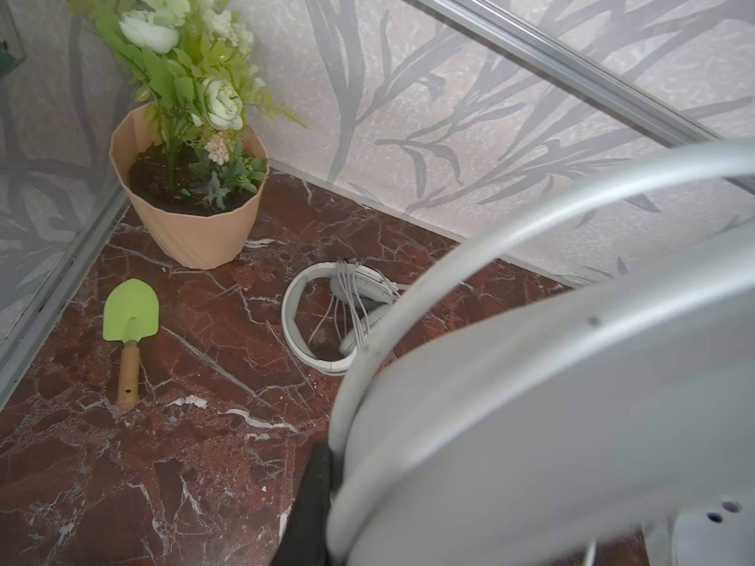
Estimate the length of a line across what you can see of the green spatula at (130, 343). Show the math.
Physical size ~ 19.2 cm
Endpoints: (128, 409), (132, 279)
Size in pixels = sqrt((132 - 128)**2 + (409 - 279)**2) = 130 px
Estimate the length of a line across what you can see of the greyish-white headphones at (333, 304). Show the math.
Physical size ~ 18.2 cm
Endpoints: (296, 356), (363, 265)
Size in pixels = sqrt((363 - 296)**2 + (356 - 265)**2) = 113 px
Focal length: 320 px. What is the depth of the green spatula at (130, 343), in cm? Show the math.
Depth = focal length * physical size / size in pixels = 320 * 19.2 / 130 = 47.3 cm
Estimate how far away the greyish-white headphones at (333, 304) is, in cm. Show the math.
Depth = focal length * physical size / size in pixels = 320 * 18.2 / 113 = 51.5 cm
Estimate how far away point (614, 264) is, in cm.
81.9
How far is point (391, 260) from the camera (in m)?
0.70
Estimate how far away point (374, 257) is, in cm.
69.3
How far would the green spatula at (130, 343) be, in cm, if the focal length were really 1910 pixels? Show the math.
Depth = focal length * physical size / size in pixels = 1910 * 19.2 / 130 = 282.1 cm
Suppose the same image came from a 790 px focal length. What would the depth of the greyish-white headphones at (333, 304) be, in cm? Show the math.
Depth = focal length * physical size / size in pixels = 790 * 18.2 / 113 = 127.2 cm
